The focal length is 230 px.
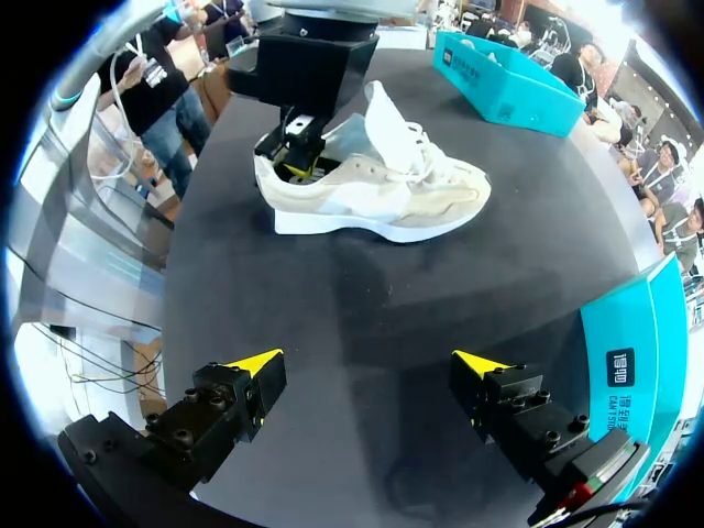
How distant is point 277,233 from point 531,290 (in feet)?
1.159

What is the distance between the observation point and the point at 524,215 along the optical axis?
29.5 cm

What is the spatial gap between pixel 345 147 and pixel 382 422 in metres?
0.313

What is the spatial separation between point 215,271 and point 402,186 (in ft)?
0.894

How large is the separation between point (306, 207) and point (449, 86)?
0.544m

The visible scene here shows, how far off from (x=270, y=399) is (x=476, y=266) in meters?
0.266

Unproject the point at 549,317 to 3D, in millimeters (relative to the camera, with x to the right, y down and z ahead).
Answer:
(249, 64, 240)

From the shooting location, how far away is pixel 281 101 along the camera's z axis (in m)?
0.126

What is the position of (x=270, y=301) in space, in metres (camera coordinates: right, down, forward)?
(-0.118, 0.038, 0.262)

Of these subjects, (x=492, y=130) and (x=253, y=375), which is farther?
(x=492, y=130)

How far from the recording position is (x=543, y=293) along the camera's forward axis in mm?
252

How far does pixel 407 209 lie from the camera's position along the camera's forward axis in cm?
23.9

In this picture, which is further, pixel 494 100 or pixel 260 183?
pixel 494 100

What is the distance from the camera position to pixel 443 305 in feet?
0.835

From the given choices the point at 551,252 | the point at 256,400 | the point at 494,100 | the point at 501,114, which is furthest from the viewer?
the point at 501,114

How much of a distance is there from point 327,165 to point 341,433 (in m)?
0.312

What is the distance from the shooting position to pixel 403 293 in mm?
261

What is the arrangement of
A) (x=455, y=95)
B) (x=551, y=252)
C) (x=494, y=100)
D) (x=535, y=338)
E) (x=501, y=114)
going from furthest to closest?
(x=455, y=95) > (x=501, y=114) > (x=494, y=100) > (x=551, y=252) > (x=535, y=338)

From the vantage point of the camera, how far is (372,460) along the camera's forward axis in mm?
195

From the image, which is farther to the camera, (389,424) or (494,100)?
(494,100)

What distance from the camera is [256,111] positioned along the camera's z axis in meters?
0.421

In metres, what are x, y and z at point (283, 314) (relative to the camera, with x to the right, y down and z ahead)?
(-0.099, 0.051, 0.257)

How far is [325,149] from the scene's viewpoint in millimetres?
245
